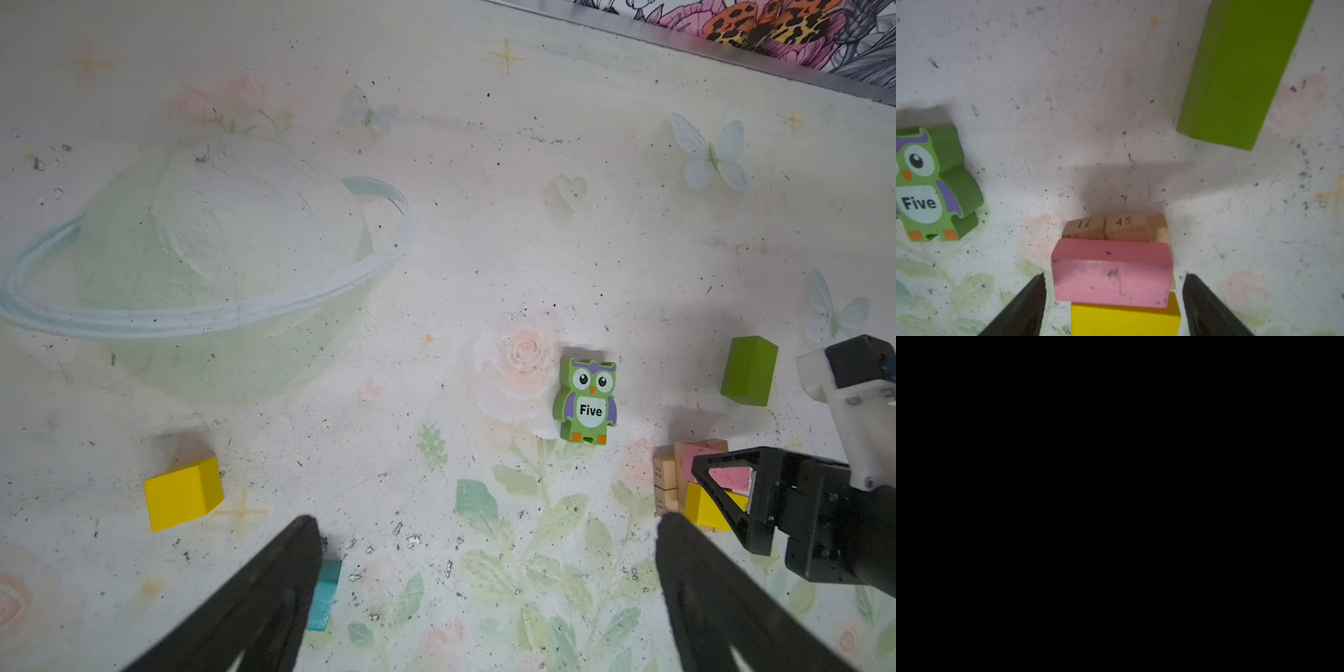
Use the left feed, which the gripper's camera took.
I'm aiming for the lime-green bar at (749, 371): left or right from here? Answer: right
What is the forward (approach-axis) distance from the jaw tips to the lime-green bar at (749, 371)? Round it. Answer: 10 inches
